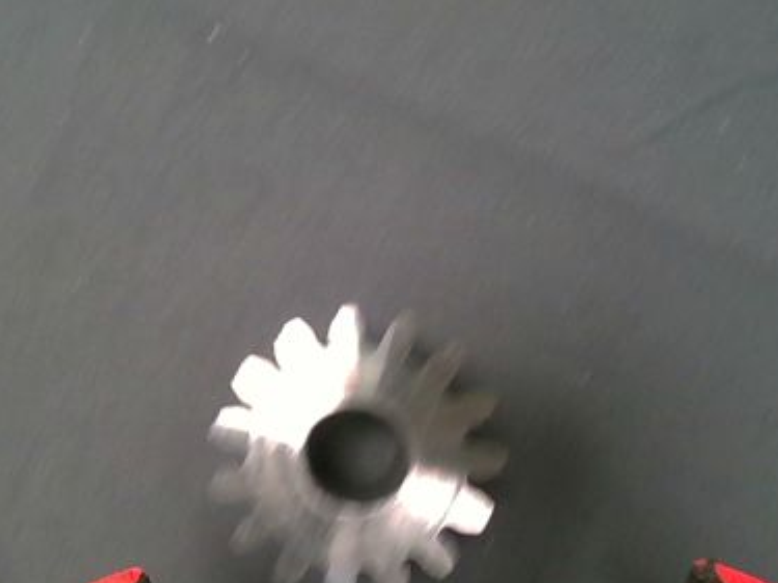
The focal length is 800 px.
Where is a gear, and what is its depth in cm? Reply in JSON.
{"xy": [351, 434], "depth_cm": 13.8}
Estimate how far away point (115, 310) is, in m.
0.137
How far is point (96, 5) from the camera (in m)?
0.135
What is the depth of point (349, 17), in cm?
13.5
